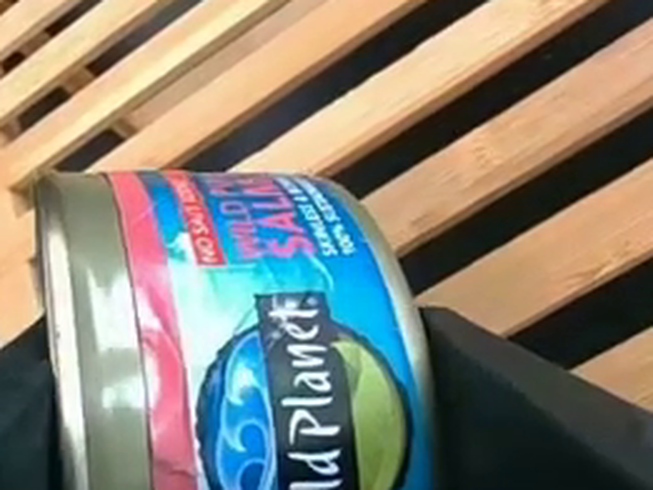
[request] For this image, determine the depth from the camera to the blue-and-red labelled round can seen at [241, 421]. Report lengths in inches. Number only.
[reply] 3.5
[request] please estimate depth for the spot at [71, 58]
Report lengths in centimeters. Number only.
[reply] 23.7
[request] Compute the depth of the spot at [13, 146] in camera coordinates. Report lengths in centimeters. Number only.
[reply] 23.2
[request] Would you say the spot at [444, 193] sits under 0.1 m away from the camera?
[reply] no
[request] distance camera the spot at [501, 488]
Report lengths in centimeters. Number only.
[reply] 8.7
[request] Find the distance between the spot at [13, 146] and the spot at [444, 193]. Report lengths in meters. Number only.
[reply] 0.131
